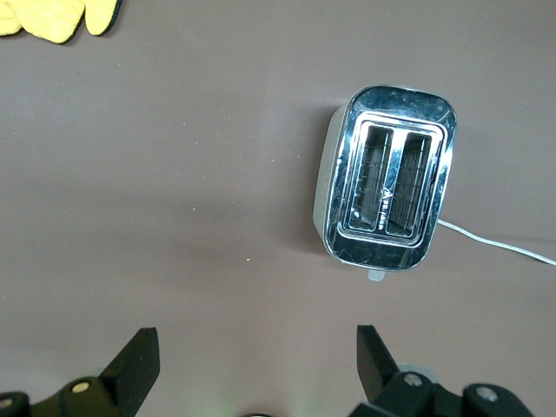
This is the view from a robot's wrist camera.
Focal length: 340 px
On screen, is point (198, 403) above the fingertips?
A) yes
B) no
B)
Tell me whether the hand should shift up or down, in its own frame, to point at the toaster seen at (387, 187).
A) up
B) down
A)
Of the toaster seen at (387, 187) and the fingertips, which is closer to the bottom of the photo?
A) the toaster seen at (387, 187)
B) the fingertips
B)
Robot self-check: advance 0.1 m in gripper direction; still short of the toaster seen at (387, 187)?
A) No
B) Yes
B)
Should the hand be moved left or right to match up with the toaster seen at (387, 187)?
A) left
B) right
B)
